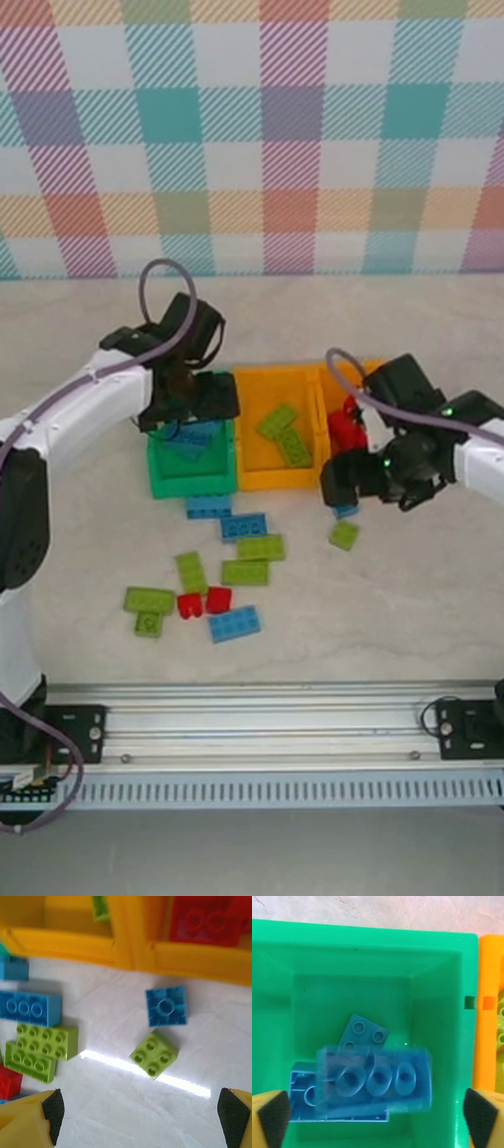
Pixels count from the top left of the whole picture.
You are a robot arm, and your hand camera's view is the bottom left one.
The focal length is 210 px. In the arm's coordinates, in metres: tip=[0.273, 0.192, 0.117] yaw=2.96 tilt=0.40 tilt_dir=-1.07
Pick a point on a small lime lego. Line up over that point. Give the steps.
Small lime lego: at (154, 1053)
Where the gripper would land: (166, 1048)
Gap right in the image ~ -0.010 m
Gap up in the image ~ -0.005 m
Image right, in the arm's axes = (cos(yaw), sin(yaw)) = (cos(2.96), sin(2.96)) = (-0.984, 0.181)
Image up, in the arm's axes = (-sin(yaw), cos(yaw)) = (-0.181, -0.984)
Move = gap right * image right + gap up * image up = -0.010 * (-0.984, 0.181) + (-0.005) * (-0.181, -0.984) = (0.011, 0.003) m
New position = tip + move = (0.273, 0.192) + (0.011, 0.003) = (0.284, 0.195) m
Distance to move = sqrt(0.011**2 + 0.003**2) = 0.011 m
Lined up before moving (within 0.02 m)? 0.011 < 0.02, so yes
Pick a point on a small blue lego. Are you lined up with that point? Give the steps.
Small blue lego: at (166, 1005)
Where the gripper would land: (166, 1048)
Gap right in the image ~ -0.001 m
Gap up in the image ~ 0.036 m
Image right, in the arm's axes = (cos(yaw), sin(yaw)) = (cos(2.96), sin(2.96)) = (-0.984, 0.181)
Image up, in the arm's axes = (-sin(yaw), cos(yaw)) = (-0.181, -0.984)
Move = gap right * image right + gap up * image up = -0.001 * (-0.984, 0.181) + 0.036 * (-0.181, -0.984) = (-0.006, -0.036) m
New position = tip + move = (0.273, 0.192) + (-0.006, -0.036) = (0.267, 0.156) m
Distance to move = sqrt((-0.006)**2 + (-0.036)**2) = 0.036 m
Lined up (within 0.02 m)? 0.036 >= 0.02, so no
